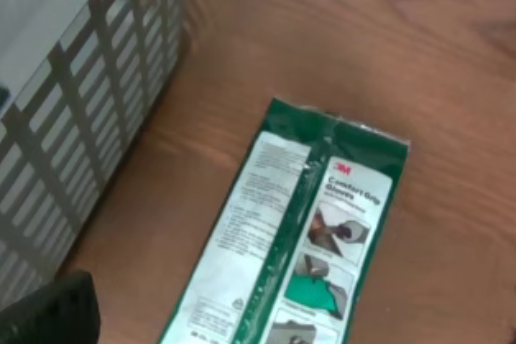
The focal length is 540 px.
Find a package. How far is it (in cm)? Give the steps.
Pixel: (255, 339)
Edge pixels: (203, 252), (353, 301)
Span in the image = √((353 − 203)² + (301 − 252)²) = 158 px
True span ≈ 12.9 cm
Depth = focal length × true span ÷ span in the image = 540 × 12.9 ÷ 158 = 44.1 cm
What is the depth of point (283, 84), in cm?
54.0
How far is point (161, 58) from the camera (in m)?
0.435
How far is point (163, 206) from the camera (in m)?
0.464
